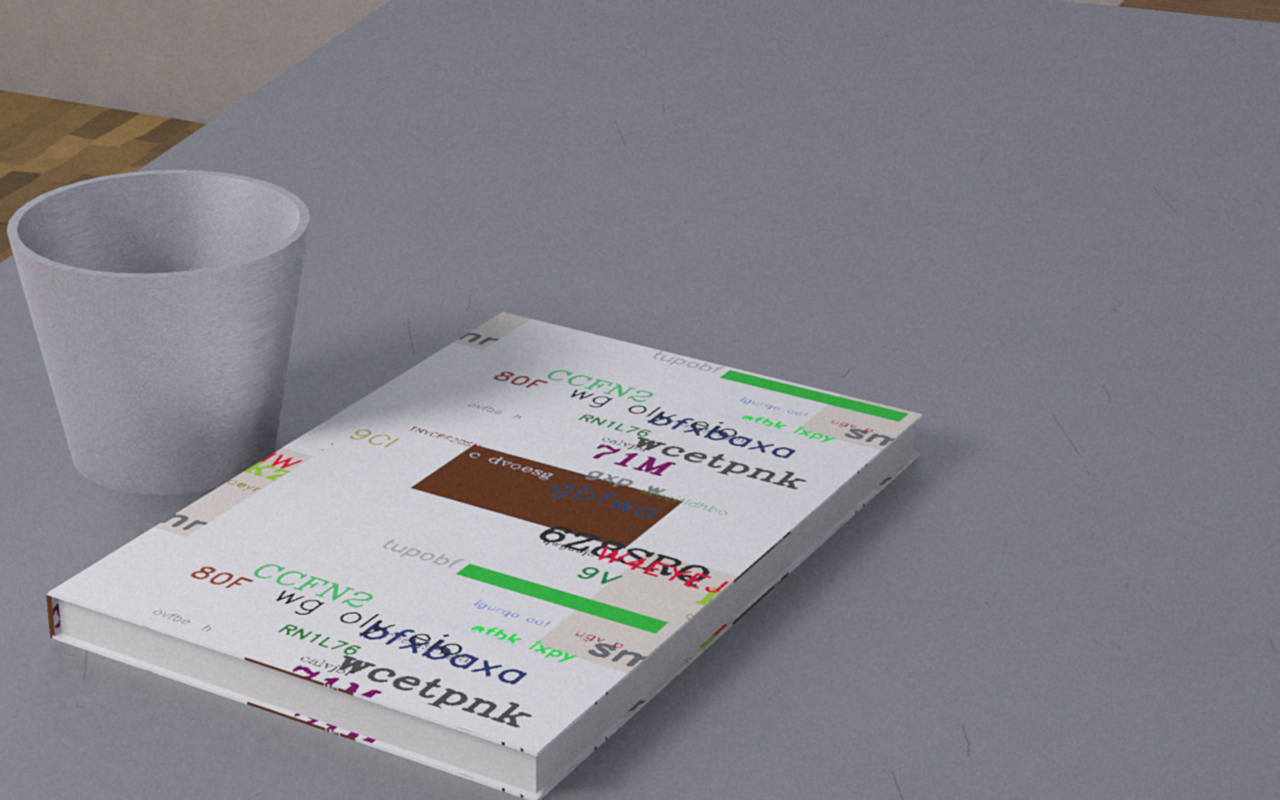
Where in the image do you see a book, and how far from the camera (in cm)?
[493, 548], 76.1 cm

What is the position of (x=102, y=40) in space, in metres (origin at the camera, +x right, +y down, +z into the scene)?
(-0.739, -0.494, 3.648)

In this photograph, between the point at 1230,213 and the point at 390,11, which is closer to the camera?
the point at 1230,213

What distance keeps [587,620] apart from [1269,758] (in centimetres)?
18.4

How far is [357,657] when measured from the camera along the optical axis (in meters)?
0.705

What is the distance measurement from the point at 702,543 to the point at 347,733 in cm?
12.6

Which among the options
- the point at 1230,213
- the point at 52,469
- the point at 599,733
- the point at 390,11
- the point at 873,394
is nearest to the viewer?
the point at 599,733

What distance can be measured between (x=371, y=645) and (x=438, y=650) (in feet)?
0.060

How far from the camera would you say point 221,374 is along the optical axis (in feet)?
2.635

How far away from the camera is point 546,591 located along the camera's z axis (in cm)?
73.9

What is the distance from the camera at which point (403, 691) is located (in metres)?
0.689

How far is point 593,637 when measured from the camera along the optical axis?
2.349 feet

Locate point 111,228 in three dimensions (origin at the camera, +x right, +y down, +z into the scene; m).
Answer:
(-0.170, -0.055, 0.854)

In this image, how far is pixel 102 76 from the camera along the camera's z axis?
3.672 metres

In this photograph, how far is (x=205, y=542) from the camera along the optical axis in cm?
76.2

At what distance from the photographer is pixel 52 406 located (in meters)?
0.878

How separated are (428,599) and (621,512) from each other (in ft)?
0.248

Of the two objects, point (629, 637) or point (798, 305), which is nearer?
point (629, 637)
